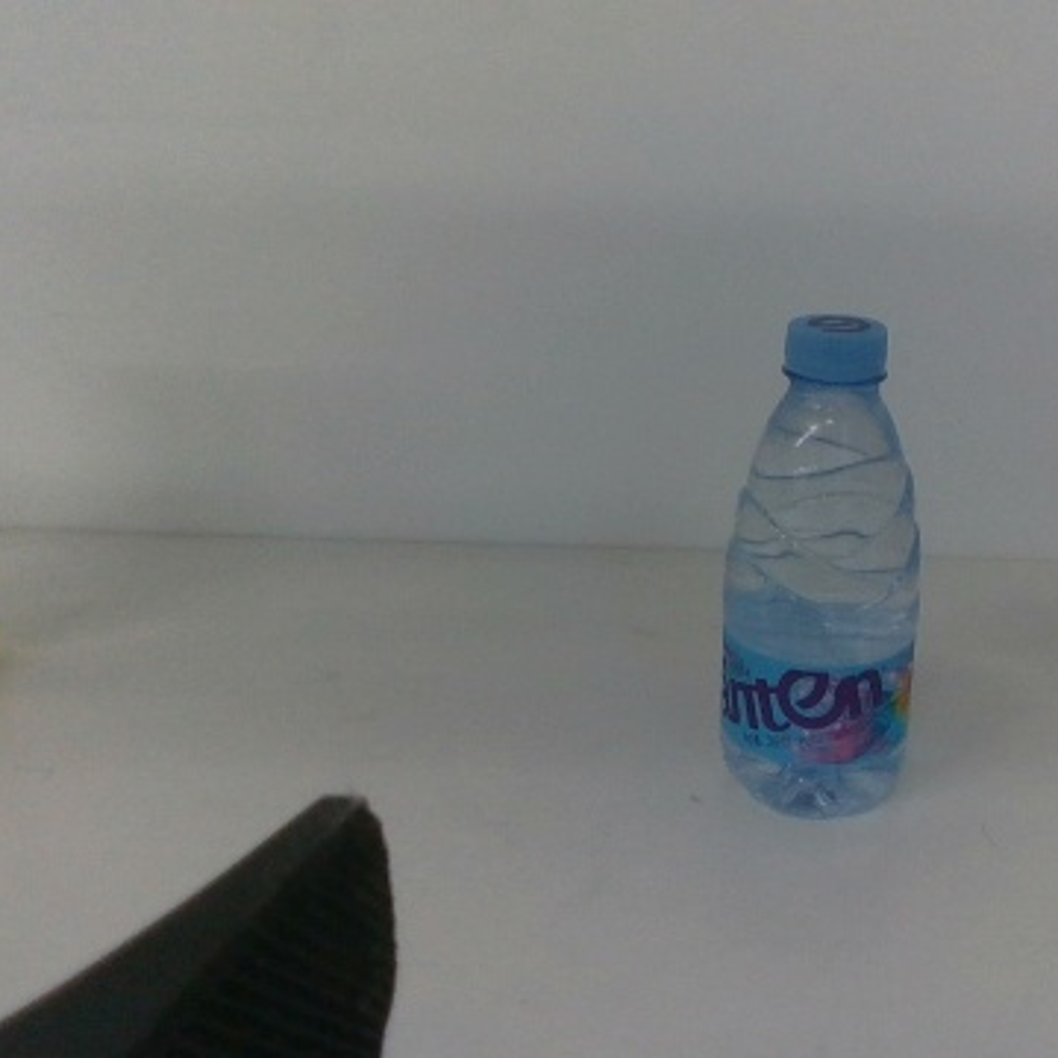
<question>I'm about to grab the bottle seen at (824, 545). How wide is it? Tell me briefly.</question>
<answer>6.4 centimetres or so.</answer>
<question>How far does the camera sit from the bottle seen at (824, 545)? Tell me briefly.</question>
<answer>Maybe 42.8 centimetres.</answer>
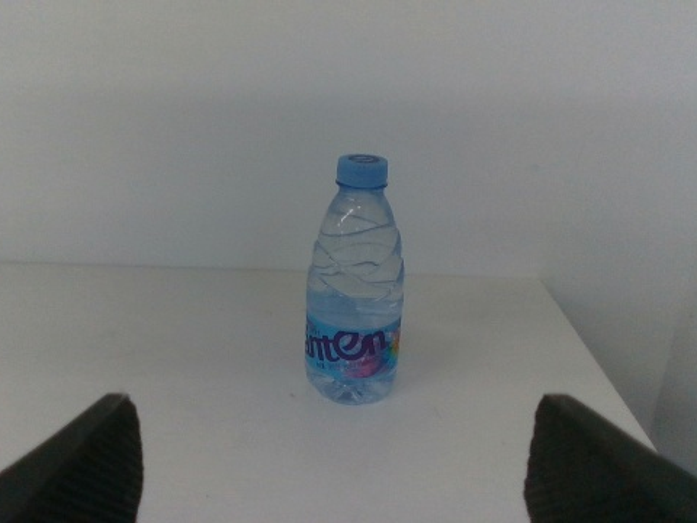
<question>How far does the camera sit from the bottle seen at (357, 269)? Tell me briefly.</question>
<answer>Maybe 42.9 centimetres.</answer>
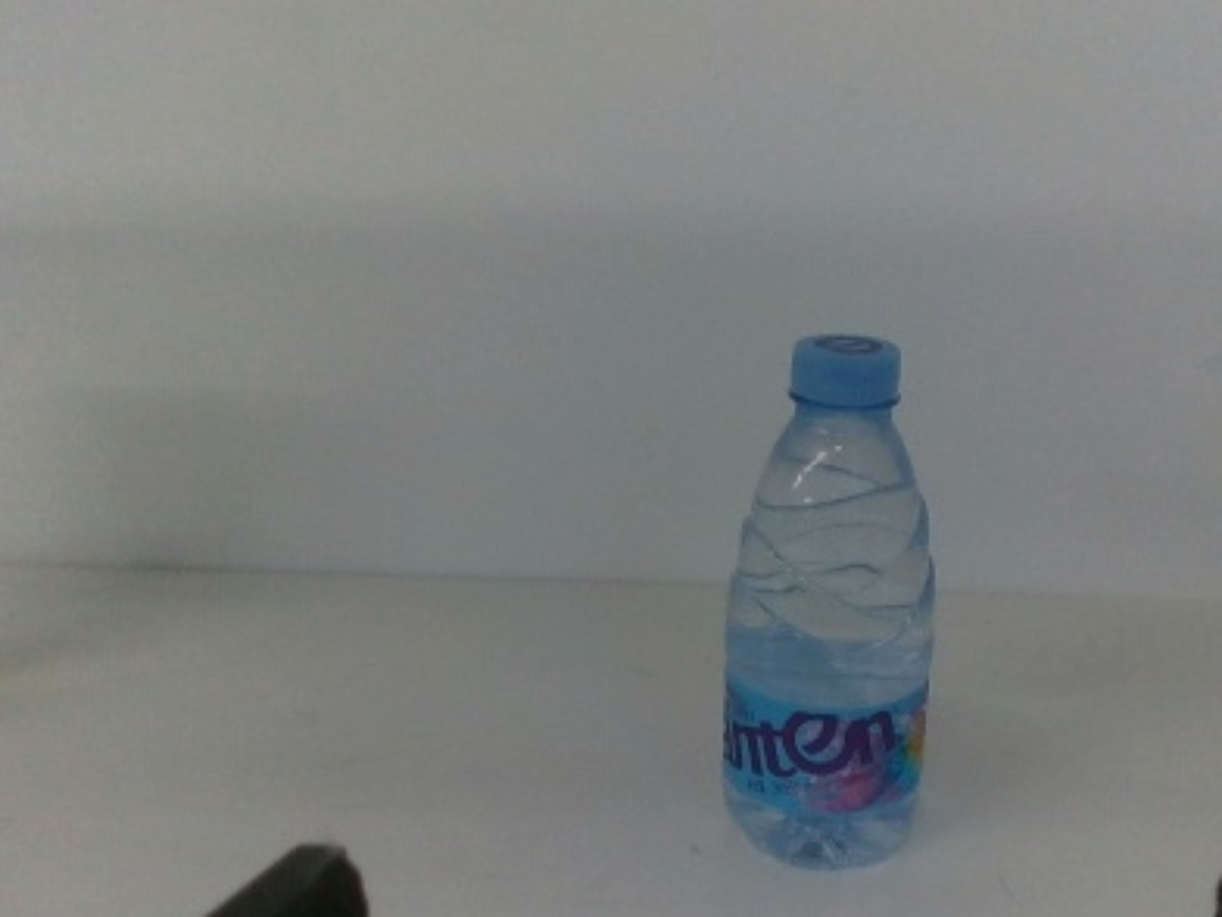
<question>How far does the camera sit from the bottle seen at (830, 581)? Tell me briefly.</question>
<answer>Maybe 42.8 centimetres.</answer>
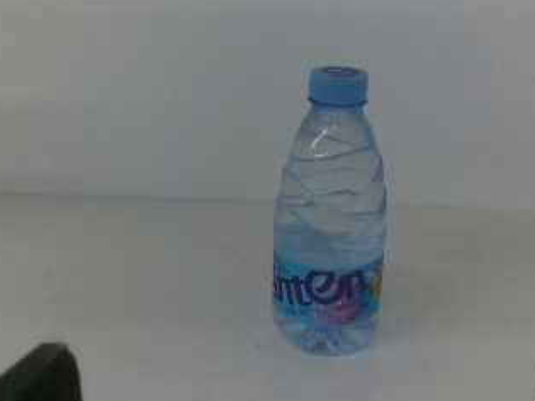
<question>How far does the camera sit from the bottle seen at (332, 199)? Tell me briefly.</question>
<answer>Maybe 42.8 centimetres.</answer>
